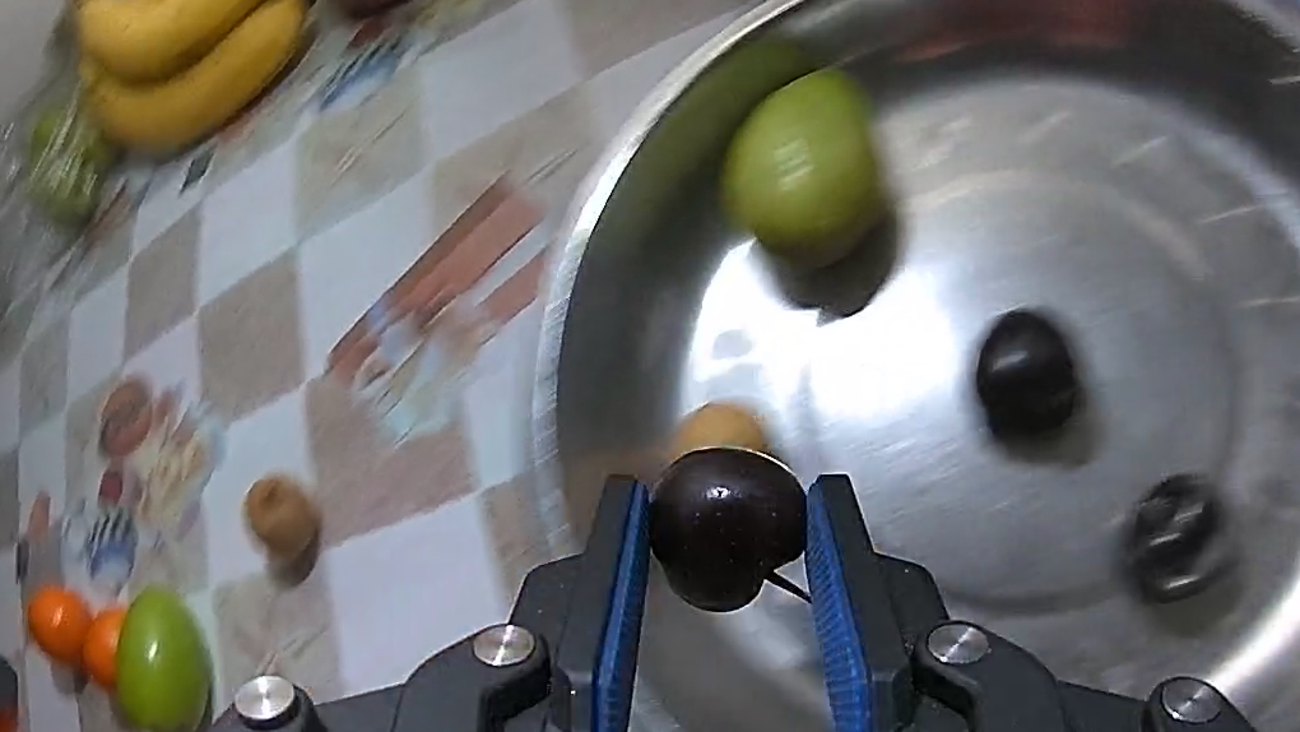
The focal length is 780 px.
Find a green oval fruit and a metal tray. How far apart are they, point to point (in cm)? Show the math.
Green oval fruit: at (802, 184), depth ≈ 18.1 cm
Metal tray: at (1106, 143), depth ≈ 19.2 cm
Offset in the image plane ≈ 8.8 cm
Depth offset = 19.2 - 18.1 = 1.1 cm
Total distance = √(offset in the image plane² + depth offset²) = √(8.8² + 1.1²) = 8.9 cm
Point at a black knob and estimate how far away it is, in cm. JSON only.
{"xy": [1178, 546], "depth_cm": 13.3}
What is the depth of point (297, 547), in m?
0.212
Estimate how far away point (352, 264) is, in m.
0.262
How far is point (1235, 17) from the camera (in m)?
0.161
